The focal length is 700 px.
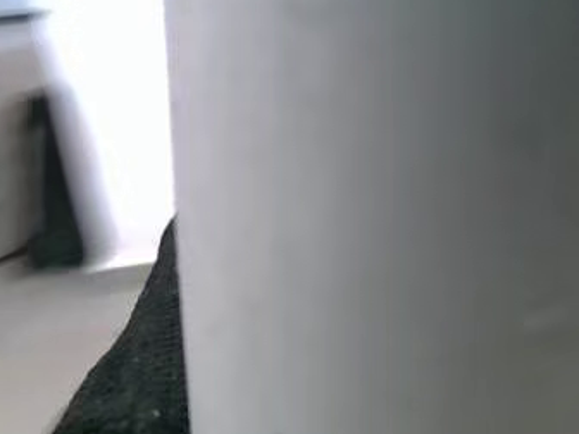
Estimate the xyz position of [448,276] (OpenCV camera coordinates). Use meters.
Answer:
(0.011, 0.004, 0.050)

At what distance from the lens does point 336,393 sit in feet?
0.187

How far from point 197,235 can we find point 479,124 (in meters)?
0.026

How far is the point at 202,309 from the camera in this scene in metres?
0.062

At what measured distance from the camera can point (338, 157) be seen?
0.159 feet

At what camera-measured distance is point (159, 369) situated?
70 mm

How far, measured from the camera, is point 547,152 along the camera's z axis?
4.6cm

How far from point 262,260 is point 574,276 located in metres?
0.023

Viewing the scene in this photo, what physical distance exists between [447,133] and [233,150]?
0.054 ft

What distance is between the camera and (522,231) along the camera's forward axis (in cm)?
4.8

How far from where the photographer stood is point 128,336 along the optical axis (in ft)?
0.235

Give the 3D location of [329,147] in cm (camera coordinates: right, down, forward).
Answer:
(0.3, -0.5, 4.8)

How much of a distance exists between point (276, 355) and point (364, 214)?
0.61 inches

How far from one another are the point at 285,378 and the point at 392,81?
27 millimetres

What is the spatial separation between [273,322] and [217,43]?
0.073ft

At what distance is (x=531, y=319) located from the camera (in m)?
0.051

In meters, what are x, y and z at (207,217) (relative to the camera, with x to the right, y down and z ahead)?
(-0.007, 0.000, 0.057)

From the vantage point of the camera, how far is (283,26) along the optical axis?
0.152ft
